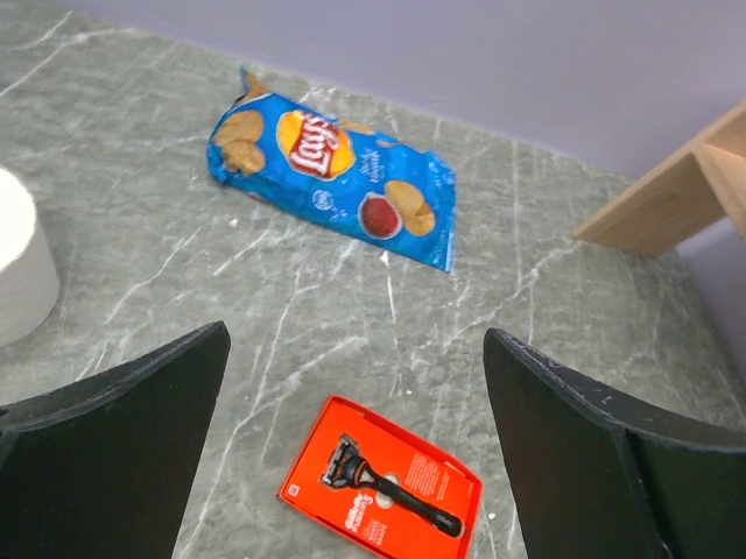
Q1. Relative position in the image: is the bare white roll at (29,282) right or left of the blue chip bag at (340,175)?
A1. left

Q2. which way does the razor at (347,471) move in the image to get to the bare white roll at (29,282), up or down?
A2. up

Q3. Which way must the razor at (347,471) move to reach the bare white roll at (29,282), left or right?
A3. left

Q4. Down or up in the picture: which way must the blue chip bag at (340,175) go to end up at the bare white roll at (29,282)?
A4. down

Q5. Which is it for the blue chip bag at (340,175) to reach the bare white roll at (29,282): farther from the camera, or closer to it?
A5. closer

